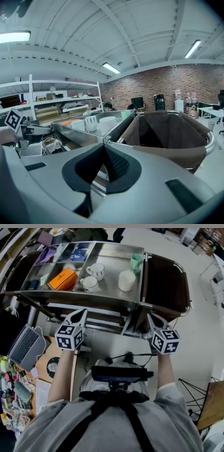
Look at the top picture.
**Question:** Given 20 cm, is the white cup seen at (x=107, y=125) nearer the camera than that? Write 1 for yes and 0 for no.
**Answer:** 0

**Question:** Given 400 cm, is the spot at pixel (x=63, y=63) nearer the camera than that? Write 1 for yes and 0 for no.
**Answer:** 1

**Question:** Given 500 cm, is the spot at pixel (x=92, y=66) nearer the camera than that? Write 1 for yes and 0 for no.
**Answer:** 1

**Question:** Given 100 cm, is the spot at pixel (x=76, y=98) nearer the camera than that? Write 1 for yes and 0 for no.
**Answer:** 0

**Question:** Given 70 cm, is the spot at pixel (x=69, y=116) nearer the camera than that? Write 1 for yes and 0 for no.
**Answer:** 0

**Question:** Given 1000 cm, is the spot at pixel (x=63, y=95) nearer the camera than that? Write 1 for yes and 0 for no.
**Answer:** 1

